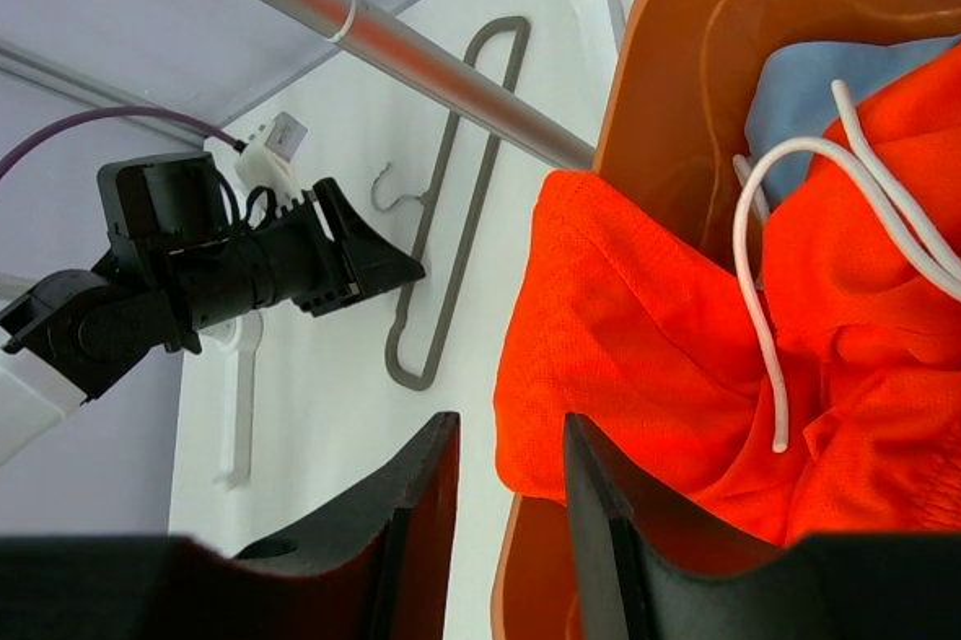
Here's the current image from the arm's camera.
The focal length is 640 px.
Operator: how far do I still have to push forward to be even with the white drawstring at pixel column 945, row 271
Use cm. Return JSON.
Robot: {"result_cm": 8.0}
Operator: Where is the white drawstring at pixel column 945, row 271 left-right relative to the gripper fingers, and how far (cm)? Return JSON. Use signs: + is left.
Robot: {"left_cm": -15.3}
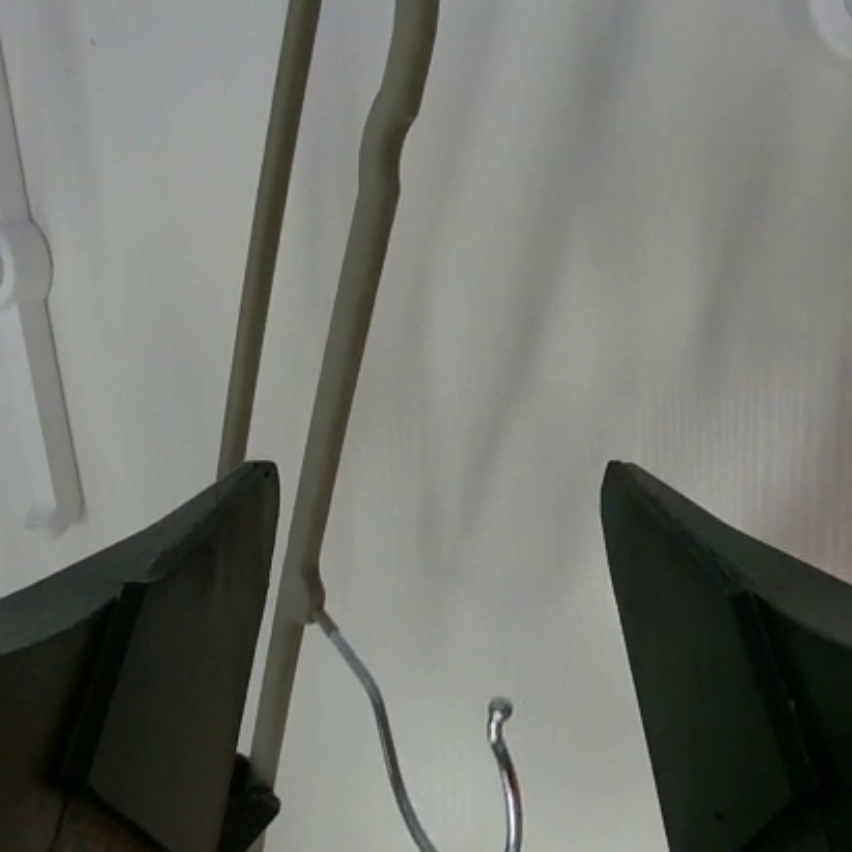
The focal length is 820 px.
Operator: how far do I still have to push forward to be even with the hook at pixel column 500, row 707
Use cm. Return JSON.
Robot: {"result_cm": 4.7}
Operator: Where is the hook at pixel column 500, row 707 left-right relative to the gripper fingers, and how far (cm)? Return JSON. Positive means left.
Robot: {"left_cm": -2.8}
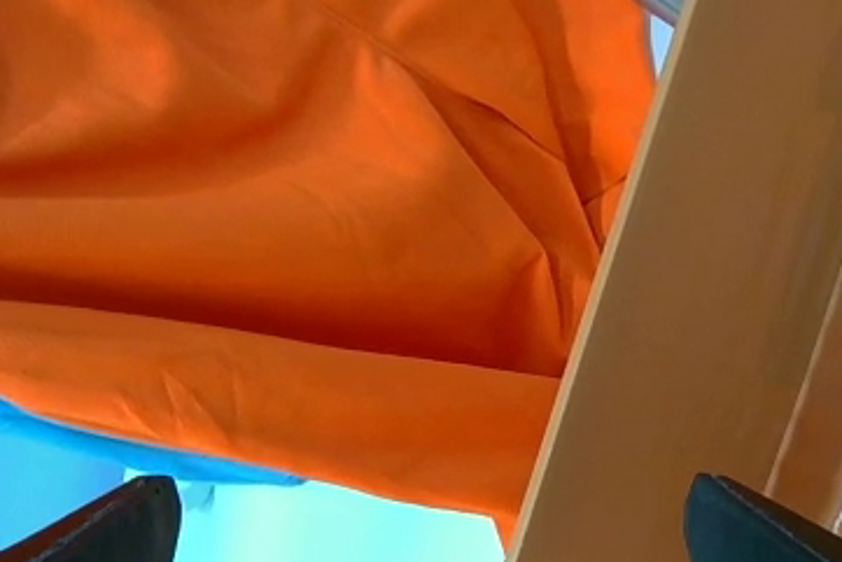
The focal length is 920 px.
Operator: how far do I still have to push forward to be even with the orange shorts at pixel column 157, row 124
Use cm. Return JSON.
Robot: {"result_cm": 19.0}
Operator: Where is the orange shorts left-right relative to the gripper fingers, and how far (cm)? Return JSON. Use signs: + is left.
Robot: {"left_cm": 9.5}
